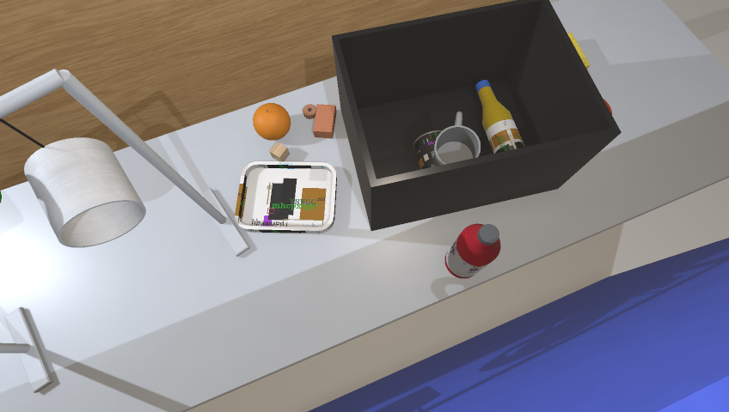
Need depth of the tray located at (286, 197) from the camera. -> Around 31.8 inches.
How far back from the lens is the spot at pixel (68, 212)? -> The depth is 15.8 inches.
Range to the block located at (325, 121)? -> I'd say 33.2 inches.
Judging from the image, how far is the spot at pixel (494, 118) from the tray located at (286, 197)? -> About 18.2 inches, straight-line.
